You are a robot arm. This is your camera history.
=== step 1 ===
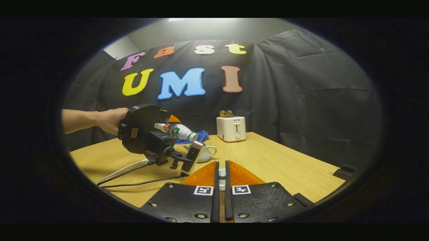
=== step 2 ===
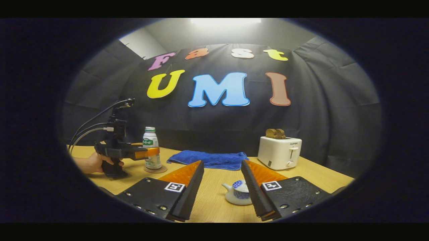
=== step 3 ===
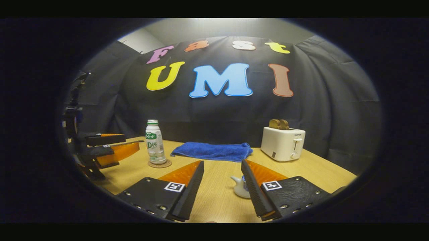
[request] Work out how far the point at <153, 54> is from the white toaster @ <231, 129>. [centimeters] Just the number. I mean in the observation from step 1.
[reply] 114.1
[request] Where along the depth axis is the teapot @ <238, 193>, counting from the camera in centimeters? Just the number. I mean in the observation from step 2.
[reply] 15.8
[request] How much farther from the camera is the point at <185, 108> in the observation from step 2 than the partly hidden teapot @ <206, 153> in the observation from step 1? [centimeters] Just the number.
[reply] 30.9
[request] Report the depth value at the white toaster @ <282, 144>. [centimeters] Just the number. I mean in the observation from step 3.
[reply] 34.0
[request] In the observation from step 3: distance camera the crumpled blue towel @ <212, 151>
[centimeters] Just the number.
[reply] 45.5
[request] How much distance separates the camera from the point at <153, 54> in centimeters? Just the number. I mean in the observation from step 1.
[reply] 75.6
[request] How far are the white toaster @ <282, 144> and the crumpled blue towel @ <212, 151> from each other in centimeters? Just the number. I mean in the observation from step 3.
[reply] 29.3
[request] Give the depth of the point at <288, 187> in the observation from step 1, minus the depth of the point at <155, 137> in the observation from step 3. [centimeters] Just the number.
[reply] -16.6
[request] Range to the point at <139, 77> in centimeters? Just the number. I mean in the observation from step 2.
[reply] 75.8
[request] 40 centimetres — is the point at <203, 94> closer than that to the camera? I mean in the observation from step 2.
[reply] No.
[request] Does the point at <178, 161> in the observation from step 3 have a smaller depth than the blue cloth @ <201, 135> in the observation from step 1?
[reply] Yes.
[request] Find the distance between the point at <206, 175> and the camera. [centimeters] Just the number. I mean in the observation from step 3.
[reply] 29.7
